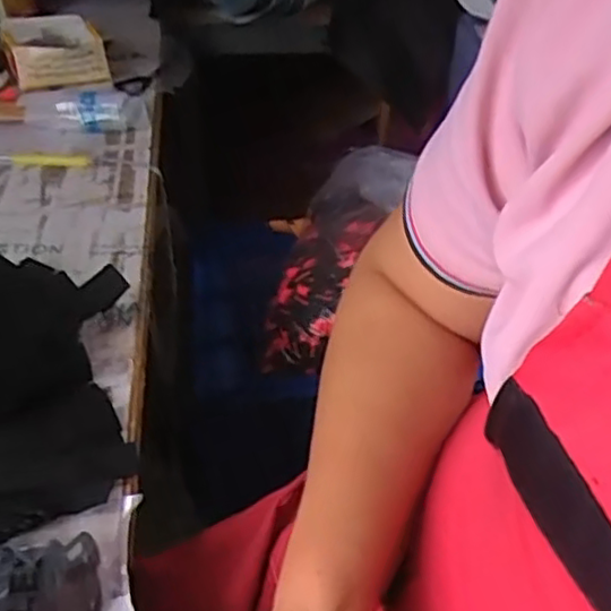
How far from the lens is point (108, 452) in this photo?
46.5 centimetres

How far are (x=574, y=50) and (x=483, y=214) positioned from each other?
0.09 m

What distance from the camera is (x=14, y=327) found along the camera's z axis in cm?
51.3

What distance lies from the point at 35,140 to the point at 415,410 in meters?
0.57

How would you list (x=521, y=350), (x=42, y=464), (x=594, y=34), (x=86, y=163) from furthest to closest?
1. (x=86, y=163)
2. (x=42, y=464)
3. (x=521, y=350)
4. (x=594, y=34)

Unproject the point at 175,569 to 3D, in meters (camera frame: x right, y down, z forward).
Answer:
(-0.082, 0.168, 0.464)

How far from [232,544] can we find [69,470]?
0.11m

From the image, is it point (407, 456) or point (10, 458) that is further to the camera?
point (10, 458)

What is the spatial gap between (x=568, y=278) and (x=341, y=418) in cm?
15.8

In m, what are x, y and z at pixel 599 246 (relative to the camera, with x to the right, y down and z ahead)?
(0.088, -0.018, 0.214)

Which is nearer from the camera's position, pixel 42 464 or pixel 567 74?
pixel 567 74

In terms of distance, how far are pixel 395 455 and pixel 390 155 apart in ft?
1.87

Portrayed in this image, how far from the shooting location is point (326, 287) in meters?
0.76

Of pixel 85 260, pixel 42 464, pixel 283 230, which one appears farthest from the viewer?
pixel 283 230

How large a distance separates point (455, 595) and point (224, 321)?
588mm

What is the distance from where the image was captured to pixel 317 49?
3.885 ft

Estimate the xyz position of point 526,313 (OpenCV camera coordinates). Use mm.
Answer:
(72, 3, 234)

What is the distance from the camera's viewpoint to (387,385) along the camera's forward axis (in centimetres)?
35.6

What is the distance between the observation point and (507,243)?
0.26m

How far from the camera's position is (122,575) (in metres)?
0.38

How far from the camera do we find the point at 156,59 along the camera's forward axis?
3.159 ft

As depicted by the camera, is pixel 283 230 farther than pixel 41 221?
Yes

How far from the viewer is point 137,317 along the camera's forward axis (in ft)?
1.89
